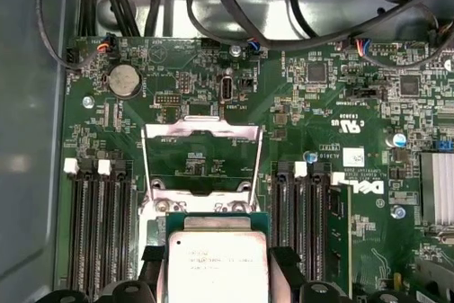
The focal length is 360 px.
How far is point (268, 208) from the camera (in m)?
0.218
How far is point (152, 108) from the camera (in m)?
0.229
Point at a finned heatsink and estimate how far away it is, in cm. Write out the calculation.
Position in the image: (449, 189)
Edges: (449, 153), (449, 225)
Size in the image = 225 − 153 = 72 px
True size ≈ 4.2 cm
Depth = focal length × true size / size in the image = 360 × 4.2 / 72 = 21.0 cm
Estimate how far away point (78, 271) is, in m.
0.218
